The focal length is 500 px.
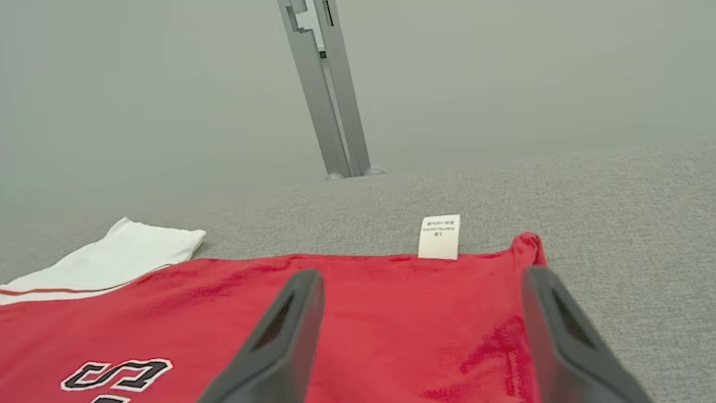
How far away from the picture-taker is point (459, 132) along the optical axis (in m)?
0.801

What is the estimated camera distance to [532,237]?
0.305 m

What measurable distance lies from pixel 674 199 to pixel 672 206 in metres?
0.011

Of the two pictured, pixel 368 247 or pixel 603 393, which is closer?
pixel 603 393

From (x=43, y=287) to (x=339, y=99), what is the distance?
0.514 meters

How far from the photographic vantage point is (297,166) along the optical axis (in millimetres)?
881

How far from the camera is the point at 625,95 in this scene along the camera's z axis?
72.7 centimetres

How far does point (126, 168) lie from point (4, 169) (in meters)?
0.243

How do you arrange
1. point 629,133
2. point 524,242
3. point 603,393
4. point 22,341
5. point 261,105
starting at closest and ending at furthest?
point 603,393 → point 524,242 → point 22,341 → point 629,133 → point 261,105

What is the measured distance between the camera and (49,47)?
848 mm

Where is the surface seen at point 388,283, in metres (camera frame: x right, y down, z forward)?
(0.020, 0.053, 0.321)

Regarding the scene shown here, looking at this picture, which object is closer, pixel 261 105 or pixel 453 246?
pixel 453 246

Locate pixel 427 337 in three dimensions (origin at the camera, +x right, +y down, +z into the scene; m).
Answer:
(0.038, 0.076, 0.273)

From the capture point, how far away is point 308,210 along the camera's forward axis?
454 mm

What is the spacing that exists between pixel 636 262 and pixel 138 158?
33.23 inches

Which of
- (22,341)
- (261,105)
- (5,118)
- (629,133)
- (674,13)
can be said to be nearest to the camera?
(22,341)

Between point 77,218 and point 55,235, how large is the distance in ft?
0.120

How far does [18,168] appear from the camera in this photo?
3.174 feet

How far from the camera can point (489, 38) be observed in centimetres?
72.7

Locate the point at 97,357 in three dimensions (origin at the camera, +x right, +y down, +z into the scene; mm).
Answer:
(-166, 100, 326)

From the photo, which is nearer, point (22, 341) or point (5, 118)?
point (22, 341)

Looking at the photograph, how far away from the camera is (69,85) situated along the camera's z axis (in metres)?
0.874

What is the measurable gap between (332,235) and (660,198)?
251 mm
